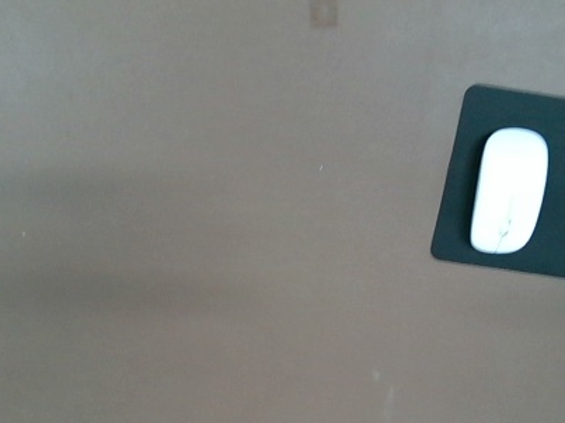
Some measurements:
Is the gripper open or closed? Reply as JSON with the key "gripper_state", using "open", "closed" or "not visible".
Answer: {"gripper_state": "not visible"}
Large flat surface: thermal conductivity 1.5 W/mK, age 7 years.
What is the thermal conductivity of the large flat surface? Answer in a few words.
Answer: 1.5 W/mK
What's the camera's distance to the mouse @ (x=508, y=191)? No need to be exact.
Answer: 481 mm
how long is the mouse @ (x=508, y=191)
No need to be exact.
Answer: 115 mm
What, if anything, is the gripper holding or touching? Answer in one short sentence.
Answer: No gripper can be seen, so nothing is seen being held or touched.
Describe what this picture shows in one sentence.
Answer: A white computer mouse rests on a dark mouse pad at the right side of a mostly bare brownish surface.
